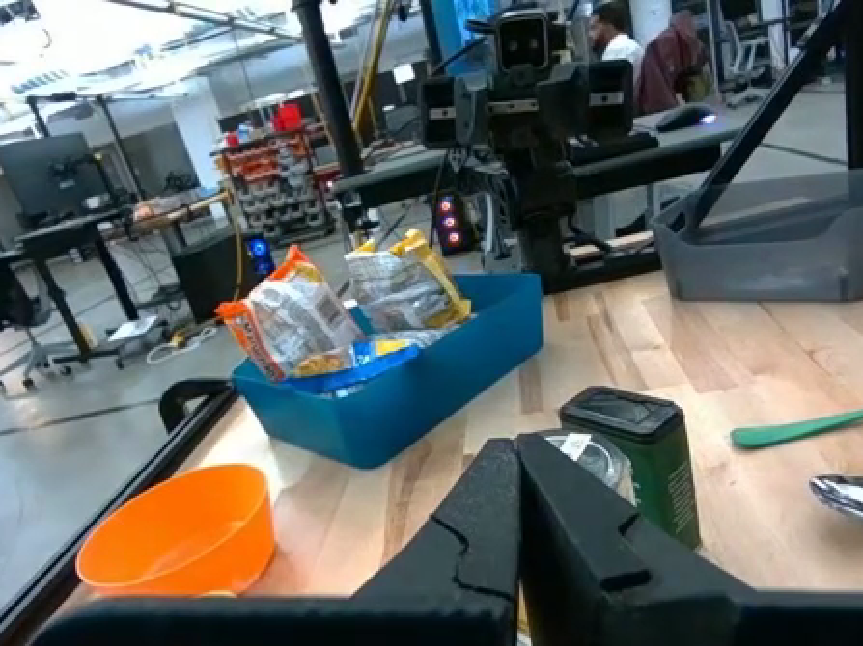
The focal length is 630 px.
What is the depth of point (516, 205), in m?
0.70
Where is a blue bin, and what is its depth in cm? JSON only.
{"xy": [360, 427], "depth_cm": 46.6}
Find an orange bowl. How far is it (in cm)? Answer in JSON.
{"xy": [219, 546], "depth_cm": 35.7}
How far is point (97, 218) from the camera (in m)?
3.76
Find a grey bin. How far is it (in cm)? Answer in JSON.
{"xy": [798, 243], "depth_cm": 52.7}
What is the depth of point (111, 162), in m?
4.71
